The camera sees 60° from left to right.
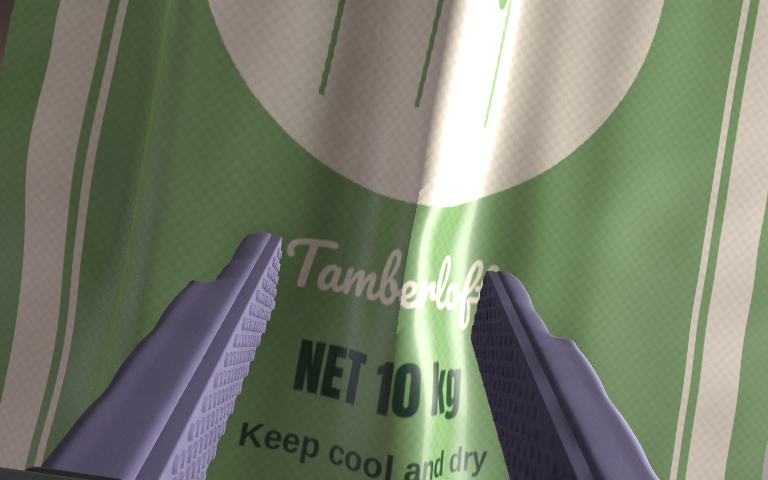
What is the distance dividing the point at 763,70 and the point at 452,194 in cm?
16.5

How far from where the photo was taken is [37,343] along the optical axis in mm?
287

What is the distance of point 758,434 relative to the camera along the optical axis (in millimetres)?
312

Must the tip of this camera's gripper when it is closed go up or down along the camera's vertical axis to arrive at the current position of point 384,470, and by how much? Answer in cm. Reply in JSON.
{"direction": "down", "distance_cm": 7.4}

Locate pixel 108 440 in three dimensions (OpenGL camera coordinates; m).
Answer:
(-0.040, -0.029, -0.097)

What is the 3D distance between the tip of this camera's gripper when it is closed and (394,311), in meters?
0.049

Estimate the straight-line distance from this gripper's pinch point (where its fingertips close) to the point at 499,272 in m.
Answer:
0.038

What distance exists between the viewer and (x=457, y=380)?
0.919 ft

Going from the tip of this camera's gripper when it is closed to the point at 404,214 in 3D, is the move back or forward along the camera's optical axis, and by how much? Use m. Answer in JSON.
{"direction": "forward", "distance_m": 0.047}

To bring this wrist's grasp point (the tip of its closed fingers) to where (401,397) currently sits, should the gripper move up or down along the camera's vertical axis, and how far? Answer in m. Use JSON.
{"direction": "down", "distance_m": 0.046}

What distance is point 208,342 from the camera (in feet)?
0.427

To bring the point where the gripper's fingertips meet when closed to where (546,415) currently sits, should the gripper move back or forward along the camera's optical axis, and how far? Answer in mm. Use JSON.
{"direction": "back", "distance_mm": 79}

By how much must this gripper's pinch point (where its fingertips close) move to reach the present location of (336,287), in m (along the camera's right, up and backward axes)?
(-0.018, -0.004, -0.064)

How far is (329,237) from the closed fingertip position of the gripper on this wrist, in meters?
0.068

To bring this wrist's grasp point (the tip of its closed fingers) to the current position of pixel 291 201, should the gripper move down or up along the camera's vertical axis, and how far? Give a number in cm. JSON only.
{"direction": "up", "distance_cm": 3.1}

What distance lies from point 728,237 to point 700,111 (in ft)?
0.195

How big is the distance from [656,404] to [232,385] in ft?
0.744

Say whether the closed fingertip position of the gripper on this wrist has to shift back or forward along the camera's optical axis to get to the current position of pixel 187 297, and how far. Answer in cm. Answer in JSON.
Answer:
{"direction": "back", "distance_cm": 6.0}

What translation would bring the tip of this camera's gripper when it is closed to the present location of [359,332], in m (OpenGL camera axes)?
(-0.008, -0.022, -0.058)

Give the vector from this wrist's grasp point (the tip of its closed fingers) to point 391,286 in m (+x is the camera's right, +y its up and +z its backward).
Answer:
(0.005, -0.003, -0.048)
